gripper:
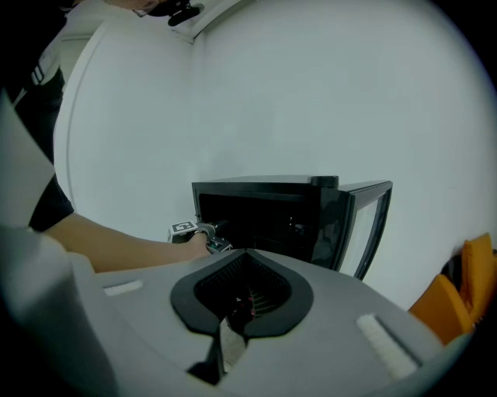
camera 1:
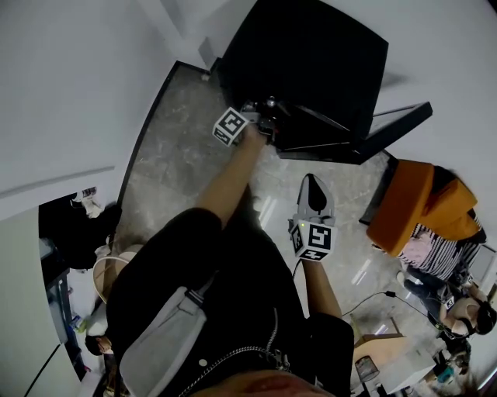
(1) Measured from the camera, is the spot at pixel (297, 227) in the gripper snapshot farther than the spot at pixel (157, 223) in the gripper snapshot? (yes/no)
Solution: No
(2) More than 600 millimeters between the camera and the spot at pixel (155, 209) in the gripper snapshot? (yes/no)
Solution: Yes
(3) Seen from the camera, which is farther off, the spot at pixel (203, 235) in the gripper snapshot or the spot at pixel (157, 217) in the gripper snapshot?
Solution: The spot at pixel (157, 217) in the gripper snapshot
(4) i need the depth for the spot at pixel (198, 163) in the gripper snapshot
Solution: 914 millimeters
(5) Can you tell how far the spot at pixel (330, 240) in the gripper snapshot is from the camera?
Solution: 142 millimeters
